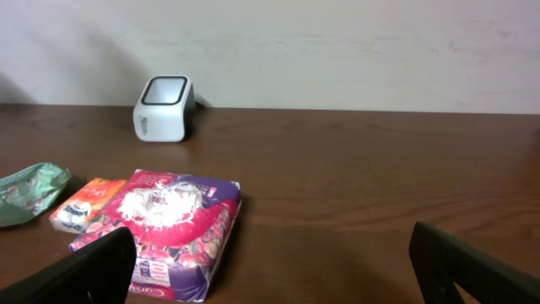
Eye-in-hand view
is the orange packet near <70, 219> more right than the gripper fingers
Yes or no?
No.
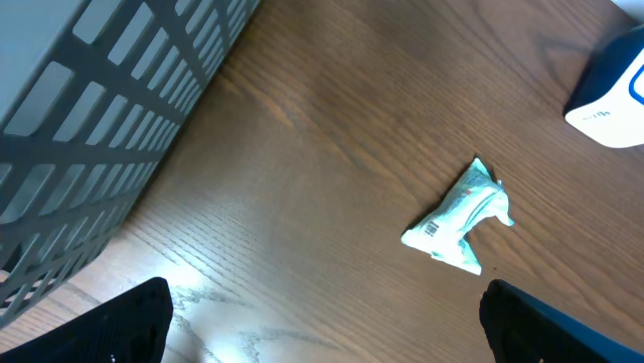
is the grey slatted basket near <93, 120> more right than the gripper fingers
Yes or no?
No.
